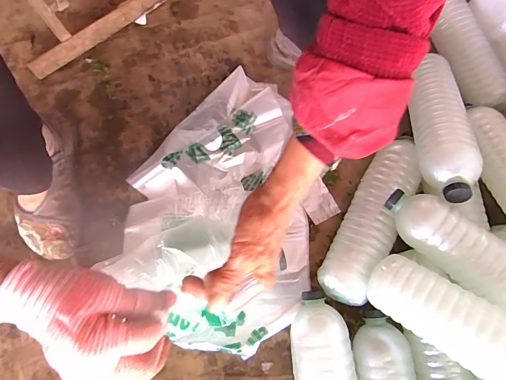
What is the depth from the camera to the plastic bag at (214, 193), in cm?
46.2
